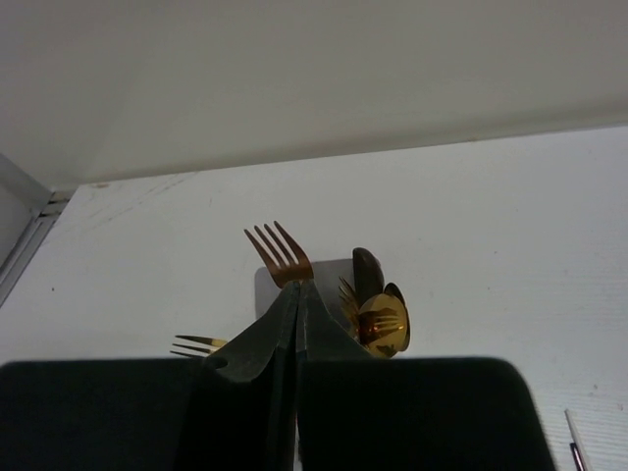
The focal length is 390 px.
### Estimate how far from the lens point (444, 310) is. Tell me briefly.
Estimated at 36.4 cm.

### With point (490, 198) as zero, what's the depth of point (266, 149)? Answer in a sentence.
Point (266, 149) sits 14.0 cm further back.

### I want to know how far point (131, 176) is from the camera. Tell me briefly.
Roughly 64.8 cm.

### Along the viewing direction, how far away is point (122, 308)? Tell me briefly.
About 47.9 cm.

